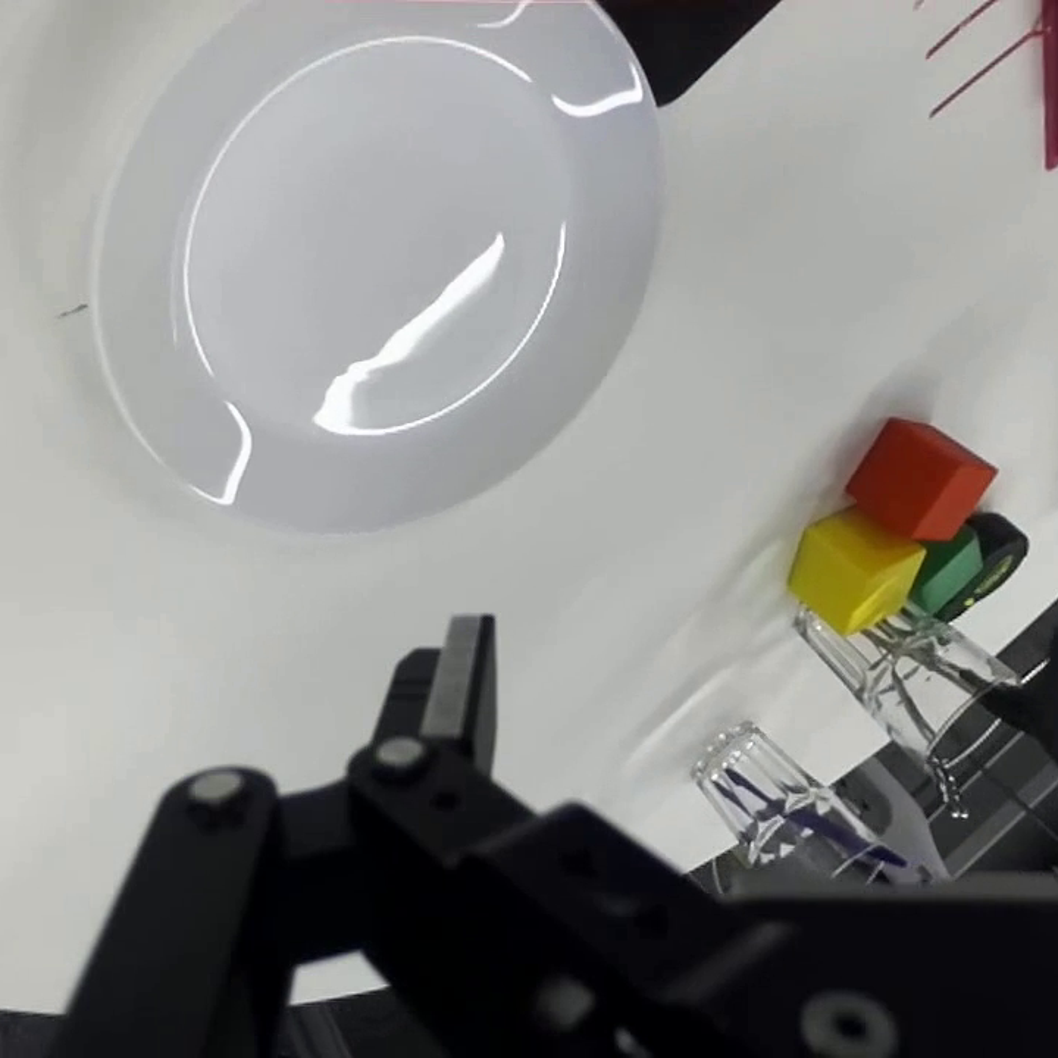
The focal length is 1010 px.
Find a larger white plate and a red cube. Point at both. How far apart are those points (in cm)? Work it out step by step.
Larger white plate: at (384, 210), depth ≈ 30.4 cm
Red cube: at (919, 482), depth ≈ 54.2 cm
Offset across the image ≈ 25.5 cm
Depth offset = 54.2 - 30.4 = 23.8 cm
Straight-line distance = √(offset across the image² + depth offset²) = √(25.5² + 23.8²) = 34.9 cm
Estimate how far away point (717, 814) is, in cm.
77.2
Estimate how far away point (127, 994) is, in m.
0.079
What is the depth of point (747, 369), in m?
0.455
